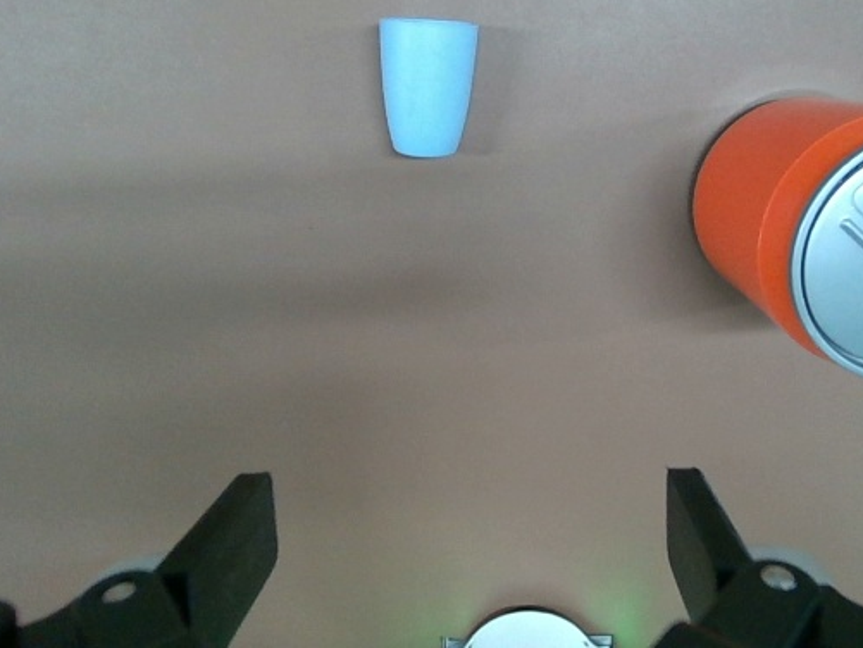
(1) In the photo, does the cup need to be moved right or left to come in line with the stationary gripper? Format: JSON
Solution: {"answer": "right"}
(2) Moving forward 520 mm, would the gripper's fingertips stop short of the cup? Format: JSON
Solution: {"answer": false}
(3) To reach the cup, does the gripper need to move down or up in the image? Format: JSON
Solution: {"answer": "up"}
